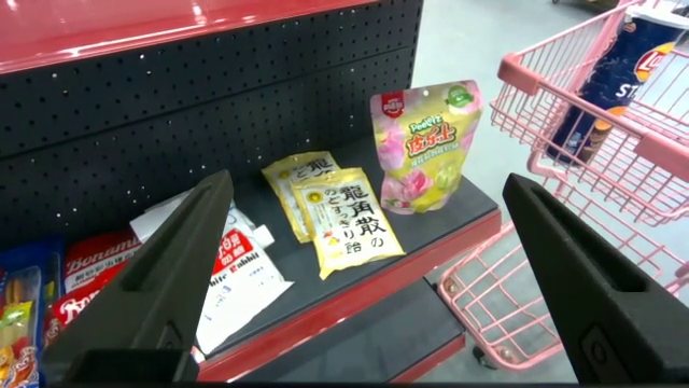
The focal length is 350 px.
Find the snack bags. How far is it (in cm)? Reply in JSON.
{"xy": [425, 146], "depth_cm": 53.0}
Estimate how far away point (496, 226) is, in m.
0.615
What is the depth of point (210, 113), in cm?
54.4
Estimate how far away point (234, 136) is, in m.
0.589
